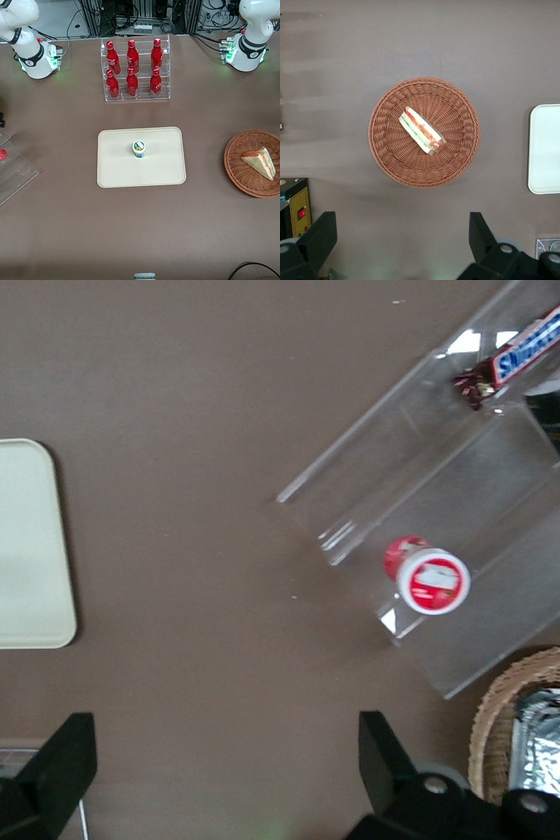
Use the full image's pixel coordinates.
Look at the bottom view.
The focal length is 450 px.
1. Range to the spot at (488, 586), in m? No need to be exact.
0.55 m
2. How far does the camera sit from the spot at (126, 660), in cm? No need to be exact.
58 cm
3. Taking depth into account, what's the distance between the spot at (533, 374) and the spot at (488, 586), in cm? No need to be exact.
24 cm
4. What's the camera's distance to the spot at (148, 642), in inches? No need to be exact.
23 in
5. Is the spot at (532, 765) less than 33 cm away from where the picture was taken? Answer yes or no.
no
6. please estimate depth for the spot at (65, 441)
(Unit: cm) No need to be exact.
52 cm
